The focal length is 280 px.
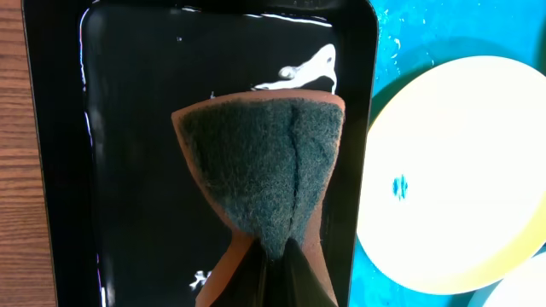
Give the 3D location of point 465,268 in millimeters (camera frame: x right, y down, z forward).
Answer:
(165, 98, 237)

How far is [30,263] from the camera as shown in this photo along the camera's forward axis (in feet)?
0.66

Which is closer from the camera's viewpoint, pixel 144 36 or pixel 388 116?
pixel 144 36

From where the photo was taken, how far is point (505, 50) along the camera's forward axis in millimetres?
214

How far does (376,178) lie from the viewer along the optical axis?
0.22 meters

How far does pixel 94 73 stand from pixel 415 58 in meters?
0.23

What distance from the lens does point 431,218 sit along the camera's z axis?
0.23 m

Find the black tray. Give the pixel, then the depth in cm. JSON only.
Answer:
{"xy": [128, 128], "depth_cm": 18.9}

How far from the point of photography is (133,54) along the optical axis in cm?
18.0

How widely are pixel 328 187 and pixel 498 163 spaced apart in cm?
14.5

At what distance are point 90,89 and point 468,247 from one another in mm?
321

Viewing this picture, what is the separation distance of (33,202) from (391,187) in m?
0.26

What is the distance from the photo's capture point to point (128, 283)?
0.21 meters

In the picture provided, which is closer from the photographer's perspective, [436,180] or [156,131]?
[156,131]

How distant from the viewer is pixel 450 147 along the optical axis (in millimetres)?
219

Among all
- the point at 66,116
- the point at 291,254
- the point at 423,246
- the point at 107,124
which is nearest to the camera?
the point at 291,254

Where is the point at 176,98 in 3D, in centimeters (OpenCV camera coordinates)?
(-6.7, -3.8, 18.9)

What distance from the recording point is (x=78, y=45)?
0.17m
